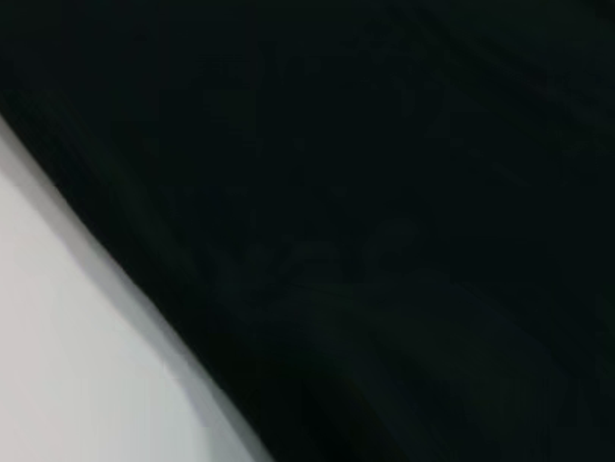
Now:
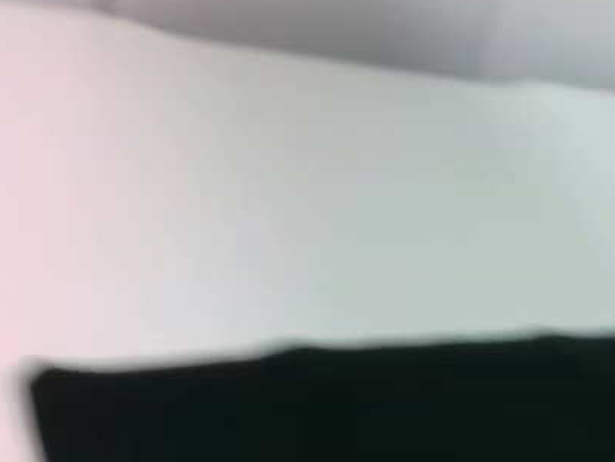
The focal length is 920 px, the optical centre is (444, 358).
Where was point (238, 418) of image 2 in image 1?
out of view
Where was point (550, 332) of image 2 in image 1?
out of view
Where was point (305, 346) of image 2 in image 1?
out of view
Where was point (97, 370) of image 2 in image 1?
out of view
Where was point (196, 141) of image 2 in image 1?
out of view
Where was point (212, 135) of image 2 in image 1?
out of view
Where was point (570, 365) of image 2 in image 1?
out of view
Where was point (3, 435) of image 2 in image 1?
out of view
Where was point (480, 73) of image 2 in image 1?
out of view
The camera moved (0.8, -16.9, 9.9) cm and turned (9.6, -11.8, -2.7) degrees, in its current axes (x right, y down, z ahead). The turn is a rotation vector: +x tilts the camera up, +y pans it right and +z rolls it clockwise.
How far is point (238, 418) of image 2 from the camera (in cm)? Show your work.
Match in image 1: out of view, so can't triangulate
Depth by eye ~ 40.6 cm
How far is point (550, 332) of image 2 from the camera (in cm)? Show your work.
Match in image 1: out of view, so can't triangulate
Depth by eye ~ 54.2 cm
